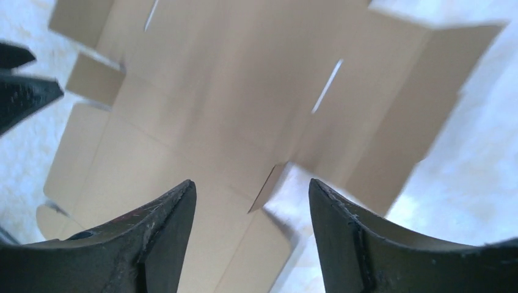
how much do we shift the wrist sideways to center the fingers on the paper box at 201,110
left by 67 millimeters
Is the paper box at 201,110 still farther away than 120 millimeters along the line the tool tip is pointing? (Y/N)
Y
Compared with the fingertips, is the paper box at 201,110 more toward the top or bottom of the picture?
top
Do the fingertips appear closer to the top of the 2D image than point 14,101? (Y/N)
N
